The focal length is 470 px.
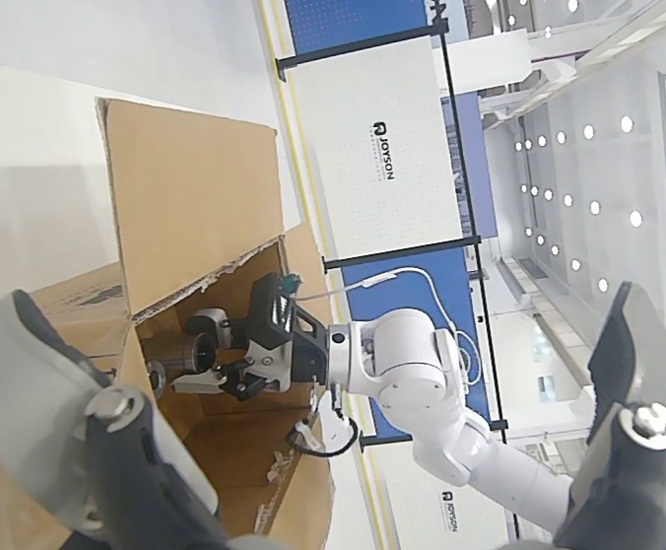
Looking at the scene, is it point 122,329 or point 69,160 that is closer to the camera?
point 122,329

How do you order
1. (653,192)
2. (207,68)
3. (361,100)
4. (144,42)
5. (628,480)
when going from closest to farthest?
1. (628,480)
2. (144,42)
3. (207,68)
4. (361,100)
5. (653,192)

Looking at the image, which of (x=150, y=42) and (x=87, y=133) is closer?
(x=87, y=133)

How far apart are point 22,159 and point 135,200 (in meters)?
0.223

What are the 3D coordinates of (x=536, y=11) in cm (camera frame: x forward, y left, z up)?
(611.1, -278.8, 365.2)

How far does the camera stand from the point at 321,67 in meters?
2.593

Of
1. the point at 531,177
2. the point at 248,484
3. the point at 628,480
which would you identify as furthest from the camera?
the point at 531,177

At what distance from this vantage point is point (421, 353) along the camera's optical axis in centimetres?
50.6

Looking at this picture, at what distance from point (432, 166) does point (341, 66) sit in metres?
0.725

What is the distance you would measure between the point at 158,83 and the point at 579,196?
662.0 cm

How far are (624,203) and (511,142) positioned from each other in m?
2.139

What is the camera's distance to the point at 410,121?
254.2cm

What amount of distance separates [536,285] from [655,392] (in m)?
7.916

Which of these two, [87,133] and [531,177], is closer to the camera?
[87,133]

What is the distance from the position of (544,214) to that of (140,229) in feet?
25.937

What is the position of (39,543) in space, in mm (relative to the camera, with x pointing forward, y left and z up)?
(331, 198, -181)

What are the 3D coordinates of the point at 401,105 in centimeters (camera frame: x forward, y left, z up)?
(252.1, -36.8, 91.5)

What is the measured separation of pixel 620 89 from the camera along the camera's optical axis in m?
5.386

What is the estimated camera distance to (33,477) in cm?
8.9

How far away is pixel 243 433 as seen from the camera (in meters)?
0.571

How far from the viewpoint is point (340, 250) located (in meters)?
2.729

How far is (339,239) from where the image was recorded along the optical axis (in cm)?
271.6

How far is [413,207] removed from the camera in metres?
2.589
